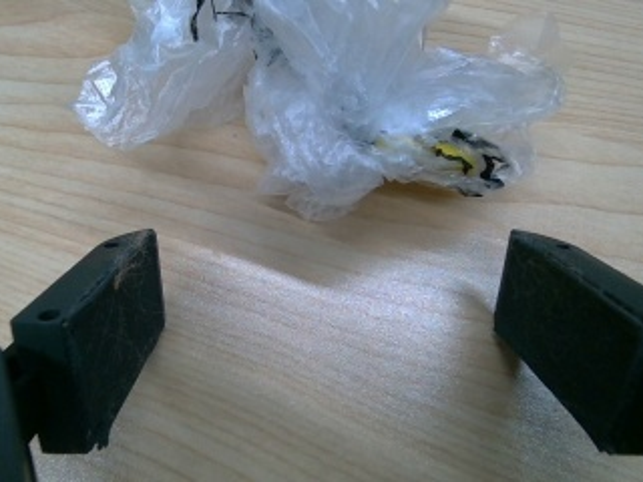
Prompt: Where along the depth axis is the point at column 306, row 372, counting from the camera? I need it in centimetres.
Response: 9.6 centimetres

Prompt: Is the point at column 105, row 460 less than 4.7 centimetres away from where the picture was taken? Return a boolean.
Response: False

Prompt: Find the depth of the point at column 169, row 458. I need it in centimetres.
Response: 8.6 centimetres

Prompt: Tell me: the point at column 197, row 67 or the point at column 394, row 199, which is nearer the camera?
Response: The point at column 197, row 67

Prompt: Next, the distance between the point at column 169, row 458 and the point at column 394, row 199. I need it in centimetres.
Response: 8.1 centimetres

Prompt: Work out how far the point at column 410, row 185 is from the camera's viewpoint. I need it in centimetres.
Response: 12.0 centimetres

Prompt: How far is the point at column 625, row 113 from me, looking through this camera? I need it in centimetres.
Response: 13.7 centimetres

